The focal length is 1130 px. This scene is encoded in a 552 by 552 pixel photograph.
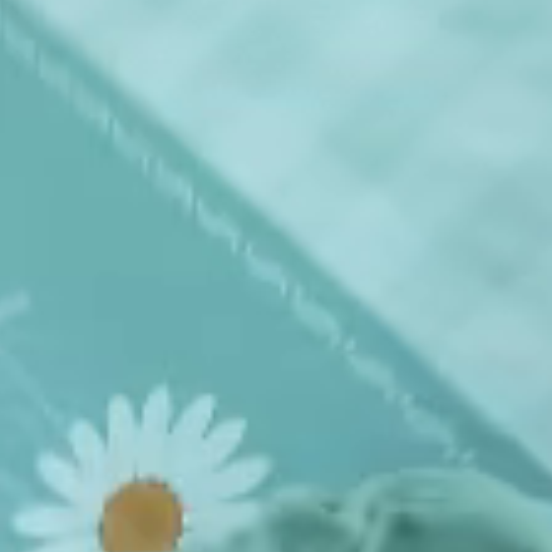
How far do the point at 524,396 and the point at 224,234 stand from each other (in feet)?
0.496

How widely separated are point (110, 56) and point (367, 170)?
152 mm

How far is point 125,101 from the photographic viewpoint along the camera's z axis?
1.786 ft

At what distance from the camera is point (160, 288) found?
491 millimetres

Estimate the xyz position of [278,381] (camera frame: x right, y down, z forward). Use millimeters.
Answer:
(1, 42, 452)

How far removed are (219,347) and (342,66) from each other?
141 millimetres

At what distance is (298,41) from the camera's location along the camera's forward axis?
0.530 m

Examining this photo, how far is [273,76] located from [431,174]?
97 millimetres

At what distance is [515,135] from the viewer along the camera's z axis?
0.468 meters

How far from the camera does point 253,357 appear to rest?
1.513ft

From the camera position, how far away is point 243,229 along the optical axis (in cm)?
49.3

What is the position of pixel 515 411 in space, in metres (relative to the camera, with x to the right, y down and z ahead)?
(0.089, 0.050, 0.416)

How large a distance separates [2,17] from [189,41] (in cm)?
10.8

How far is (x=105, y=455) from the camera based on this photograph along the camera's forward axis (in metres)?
0.465

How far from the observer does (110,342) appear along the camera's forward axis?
48.8cm

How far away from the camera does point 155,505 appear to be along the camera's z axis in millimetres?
447

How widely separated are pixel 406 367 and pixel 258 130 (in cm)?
14.0

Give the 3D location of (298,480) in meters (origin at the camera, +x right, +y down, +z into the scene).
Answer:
(0.009, 0.079, 0.430)
